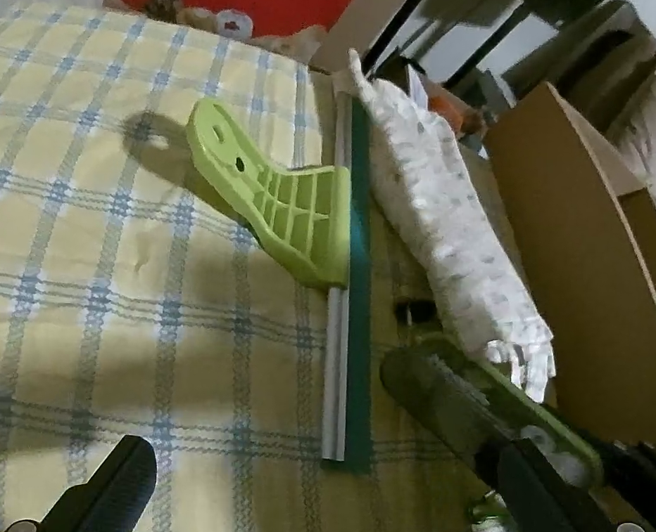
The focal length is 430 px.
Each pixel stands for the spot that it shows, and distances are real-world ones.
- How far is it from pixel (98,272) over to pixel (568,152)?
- around 31.8 centimeters
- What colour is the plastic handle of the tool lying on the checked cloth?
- Lime green
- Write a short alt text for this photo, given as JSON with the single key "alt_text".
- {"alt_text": "A green-handled squeegee lying on a yellow and blue checked cloth, with a white patterned fabric item and a cardboard box to the right"}
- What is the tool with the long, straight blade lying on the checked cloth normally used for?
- Wiping water off windows
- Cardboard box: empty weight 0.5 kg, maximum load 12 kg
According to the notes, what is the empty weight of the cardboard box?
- 0.5 kg
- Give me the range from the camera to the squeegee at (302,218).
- around 20.8 centimeters
